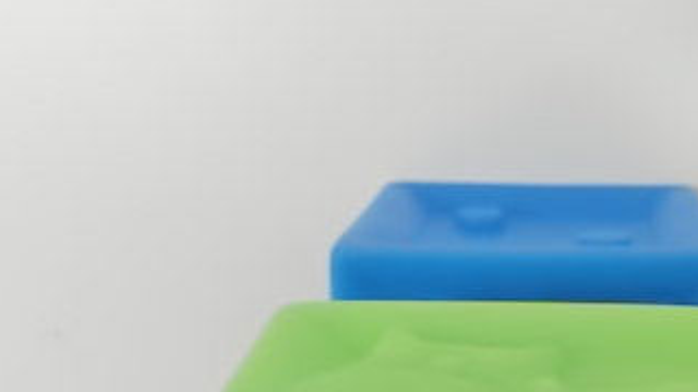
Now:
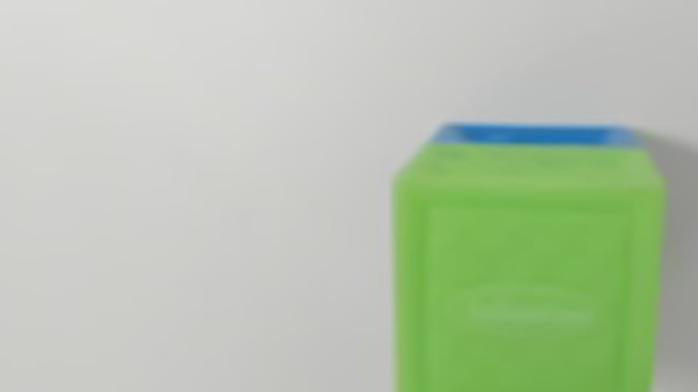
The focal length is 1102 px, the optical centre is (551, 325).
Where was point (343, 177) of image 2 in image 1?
[227, 270]
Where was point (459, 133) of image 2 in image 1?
[416, 199]
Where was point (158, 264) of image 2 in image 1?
out of view
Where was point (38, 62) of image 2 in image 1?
out of view
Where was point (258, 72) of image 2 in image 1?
[77, 99]
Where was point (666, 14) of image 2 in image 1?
out of view
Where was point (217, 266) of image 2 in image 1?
out of view
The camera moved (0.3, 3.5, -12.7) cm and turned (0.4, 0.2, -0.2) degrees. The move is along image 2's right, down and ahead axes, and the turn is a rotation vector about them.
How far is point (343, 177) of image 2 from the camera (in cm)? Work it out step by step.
In image 1: (227, 270)
Lens distortion: small
With the camera's turn undone = (227, 270) rotated by (-0.4, -0.2, 0.2) degrees = (223, 277)
Parallax in x = 223 − 343 = -120 px
Pixels from centre = 223 − 551 = -328 px
Depth = (focal length × move right − pixels from centre × move ahead) / parallax = (1102 × 0.3 − (-328) × (-12.7)) / (-120) = (330.6 − 4165.6) / (-120) = -3835 / (-120) = 32.0 cm
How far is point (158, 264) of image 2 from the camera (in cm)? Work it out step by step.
In image 1: out of view, so can't triangulate
Depth ≈ 32.9 cm
